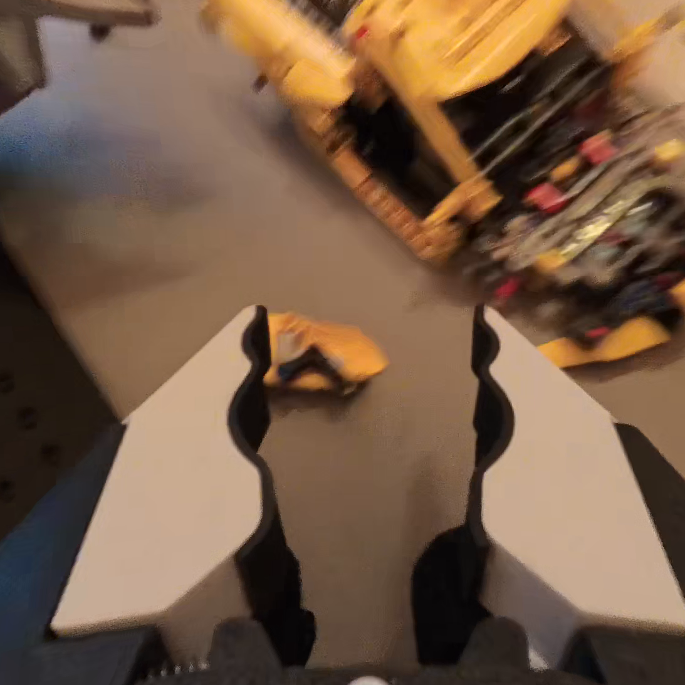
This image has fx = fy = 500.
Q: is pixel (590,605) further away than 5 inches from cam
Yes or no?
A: No
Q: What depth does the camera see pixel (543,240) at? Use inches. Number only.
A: 7.7
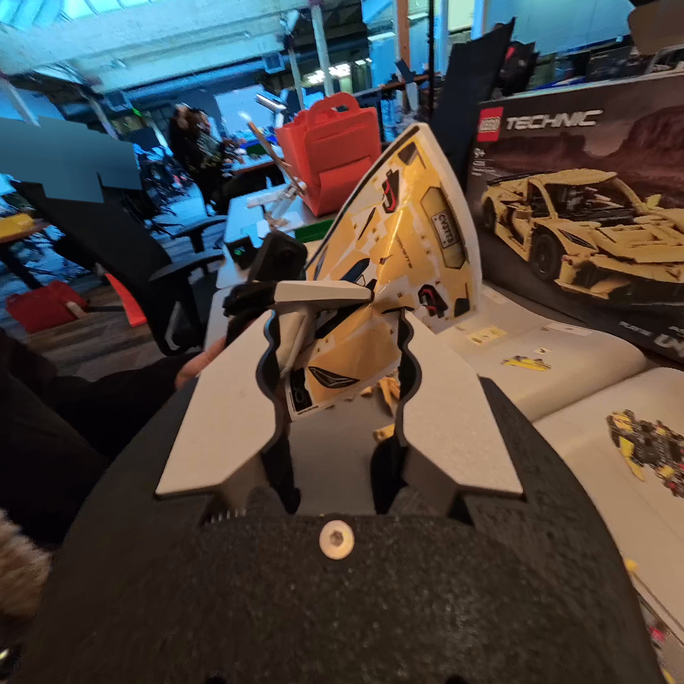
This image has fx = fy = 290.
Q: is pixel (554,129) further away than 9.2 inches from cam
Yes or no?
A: Yes
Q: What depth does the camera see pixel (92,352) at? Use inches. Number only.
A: 83.5
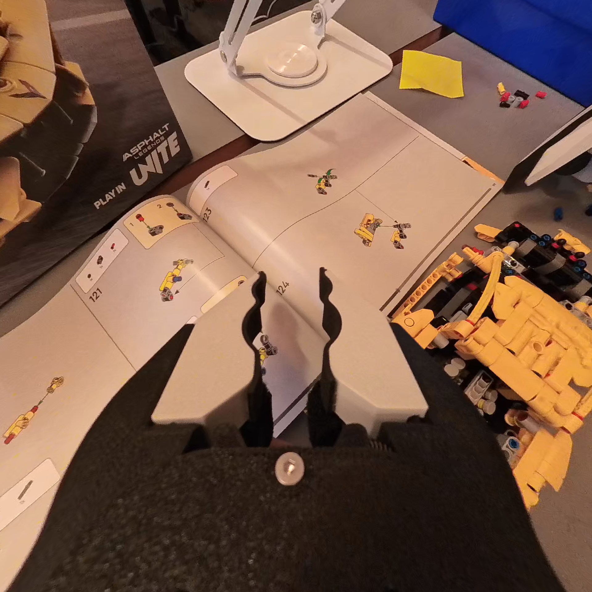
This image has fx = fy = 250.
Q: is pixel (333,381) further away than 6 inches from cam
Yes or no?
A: No
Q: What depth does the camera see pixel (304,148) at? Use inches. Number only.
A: 10.4
